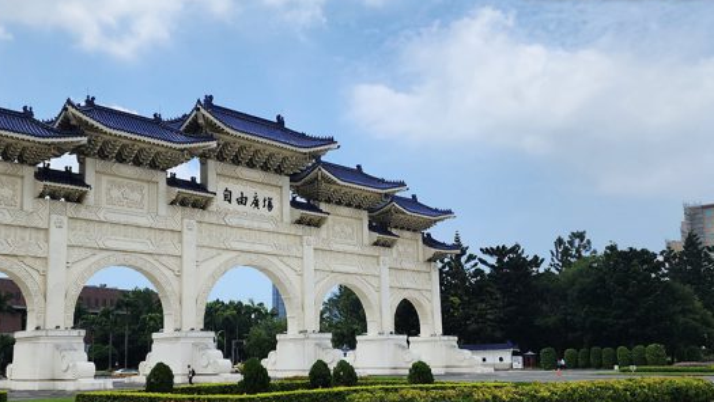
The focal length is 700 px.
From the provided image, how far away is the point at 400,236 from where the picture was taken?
4154 centimetres

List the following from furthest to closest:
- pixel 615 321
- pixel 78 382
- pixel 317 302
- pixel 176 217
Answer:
pixel 615 321 > pixel 317 302 > pixel 176 217 > pixel 78 382

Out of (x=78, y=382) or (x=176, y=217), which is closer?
(x=78, y=382)

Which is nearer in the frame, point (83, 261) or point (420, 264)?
point (83, 261)

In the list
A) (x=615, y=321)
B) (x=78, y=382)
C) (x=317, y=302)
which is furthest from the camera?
(x=615, y=321)

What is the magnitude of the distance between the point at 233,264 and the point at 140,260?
15.6 ft

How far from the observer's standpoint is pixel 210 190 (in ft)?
102

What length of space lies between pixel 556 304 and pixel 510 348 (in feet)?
34.0

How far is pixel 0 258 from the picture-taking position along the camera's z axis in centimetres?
2456

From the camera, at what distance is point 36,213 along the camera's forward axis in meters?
25.6

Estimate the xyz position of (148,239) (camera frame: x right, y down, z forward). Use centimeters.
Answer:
(-881, 163, 2885)

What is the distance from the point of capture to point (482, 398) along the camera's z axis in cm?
1220

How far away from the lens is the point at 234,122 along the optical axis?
32652 mm

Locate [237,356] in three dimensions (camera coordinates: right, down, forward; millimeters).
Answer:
(-13676, 17797, 78239)

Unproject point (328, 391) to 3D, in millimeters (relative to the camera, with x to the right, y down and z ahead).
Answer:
(-722, 4794, 17341)

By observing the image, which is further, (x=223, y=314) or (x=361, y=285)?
(x=223, y=314)

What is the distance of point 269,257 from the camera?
110 feet

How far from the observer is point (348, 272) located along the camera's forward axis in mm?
37503

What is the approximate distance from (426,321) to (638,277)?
64.0 feet

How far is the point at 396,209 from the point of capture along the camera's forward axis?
40576 mm

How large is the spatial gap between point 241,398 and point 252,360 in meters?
2.35

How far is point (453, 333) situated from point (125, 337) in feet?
92.5

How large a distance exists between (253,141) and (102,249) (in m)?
8.64
